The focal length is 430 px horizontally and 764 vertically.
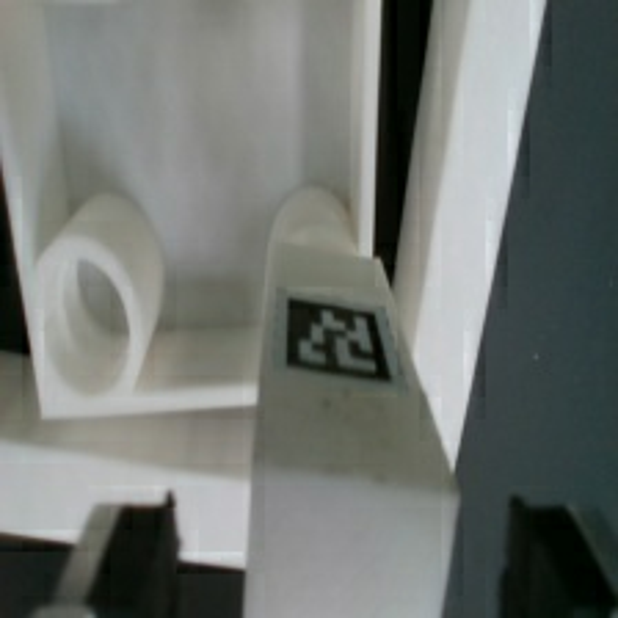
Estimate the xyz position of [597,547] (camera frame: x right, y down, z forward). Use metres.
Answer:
(0.048, 0.023, 0.074)

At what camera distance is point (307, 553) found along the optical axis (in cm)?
6.7

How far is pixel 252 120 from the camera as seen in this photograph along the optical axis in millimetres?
147

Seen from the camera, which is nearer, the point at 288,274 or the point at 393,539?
the point at 393,539

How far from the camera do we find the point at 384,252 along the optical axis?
16.0 centimetres

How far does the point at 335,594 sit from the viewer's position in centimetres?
6.9

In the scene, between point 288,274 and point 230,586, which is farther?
point 230,586

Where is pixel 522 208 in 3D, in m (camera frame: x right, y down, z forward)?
(0.077, -0.020, 0.161)

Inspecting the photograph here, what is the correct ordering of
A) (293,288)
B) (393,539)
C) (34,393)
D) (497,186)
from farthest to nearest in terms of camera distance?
(34,393), (497,186), (293,288), (393,539)

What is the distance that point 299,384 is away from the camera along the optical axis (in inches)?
3.07

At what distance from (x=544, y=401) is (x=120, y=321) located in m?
0.167

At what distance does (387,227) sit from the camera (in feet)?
0.519

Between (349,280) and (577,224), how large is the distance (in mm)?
106

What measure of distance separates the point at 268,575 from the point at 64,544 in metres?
0.151

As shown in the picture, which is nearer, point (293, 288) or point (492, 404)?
point (293, 288)

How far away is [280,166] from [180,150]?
34 mm

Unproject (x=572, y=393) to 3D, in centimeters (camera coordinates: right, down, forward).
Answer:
(10.7, 2.1, 18.1)

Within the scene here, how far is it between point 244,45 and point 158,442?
8.0 centimetres

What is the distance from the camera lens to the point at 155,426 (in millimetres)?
152

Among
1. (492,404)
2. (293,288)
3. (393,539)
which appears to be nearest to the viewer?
(393,539)

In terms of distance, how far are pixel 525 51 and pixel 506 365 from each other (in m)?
0.080

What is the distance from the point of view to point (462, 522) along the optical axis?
19.2 centimetres

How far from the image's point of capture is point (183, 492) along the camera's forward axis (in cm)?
14.7
